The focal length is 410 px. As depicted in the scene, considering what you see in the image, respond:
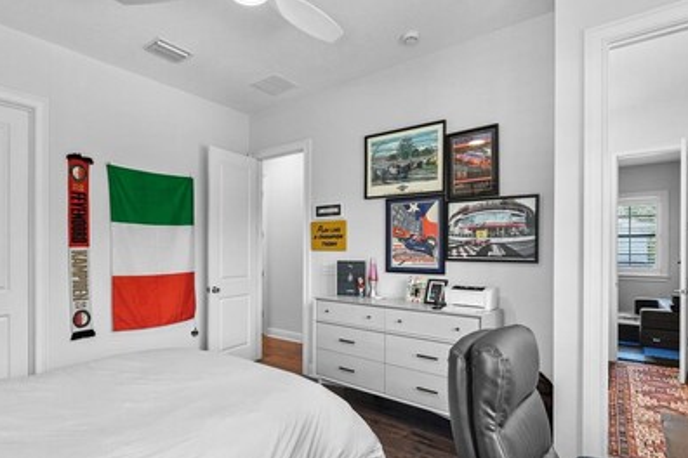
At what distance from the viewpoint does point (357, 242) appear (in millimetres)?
3838

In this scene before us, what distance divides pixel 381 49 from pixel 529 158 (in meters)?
1.36

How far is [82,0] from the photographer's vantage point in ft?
7.90

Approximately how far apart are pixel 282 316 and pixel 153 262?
8.91ft

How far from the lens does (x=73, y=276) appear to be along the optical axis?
284 centimetres

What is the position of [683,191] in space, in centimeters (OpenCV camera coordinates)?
(285, -29, 409)

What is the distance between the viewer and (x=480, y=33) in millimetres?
3246

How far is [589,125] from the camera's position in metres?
2.35

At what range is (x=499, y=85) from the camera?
3.21 metres

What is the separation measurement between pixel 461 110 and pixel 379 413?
2423mm

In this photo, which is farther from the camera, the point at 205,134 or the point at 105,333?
the point at 205,134

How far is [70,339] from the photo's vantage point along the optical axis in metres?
2.78

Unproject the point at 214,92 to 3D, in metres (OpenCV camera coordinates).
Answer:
(-1.29, -1.31, 3.93)

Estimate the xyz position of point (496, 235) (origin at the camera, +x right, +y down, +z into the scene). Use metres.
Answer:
(1.04, 0.06, 3.15)

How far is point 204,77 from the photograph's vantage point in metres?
3.58

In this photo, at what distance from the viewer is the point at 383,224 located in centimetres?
370

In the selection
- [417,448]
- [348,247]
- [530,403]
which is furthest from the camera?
[348,247]

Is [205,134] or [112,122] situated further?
[205,134]

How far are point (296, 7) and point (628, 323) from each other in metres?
5.23

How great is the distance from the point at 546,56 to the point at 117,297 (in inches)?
141

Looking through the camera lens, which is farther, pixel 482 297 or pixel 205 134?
pixel 205 134

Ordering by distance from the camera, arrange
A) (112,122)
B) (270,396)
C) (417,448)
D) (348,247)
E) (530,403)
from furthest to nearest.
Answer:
(348,247) → (112,122) → (417,448) → (270,396) → (530,403)

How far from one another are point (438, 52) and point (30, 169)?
10.5 ft
